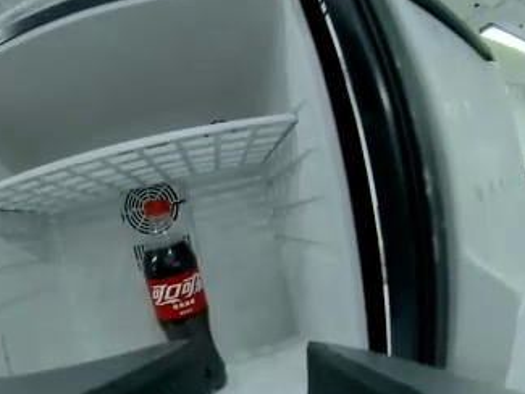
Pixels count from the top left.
Operator: I'm about to grab the red label at pixel [178, 297]. How wide is it?
A. 104 millimeters
B. 54 millimeters
Robot: B.
Operator: How far away does the red label at pixel [178, 297] sit from the point where this was shot?
A. 538 millimeters
B. 246 millimeters
Robot: B.
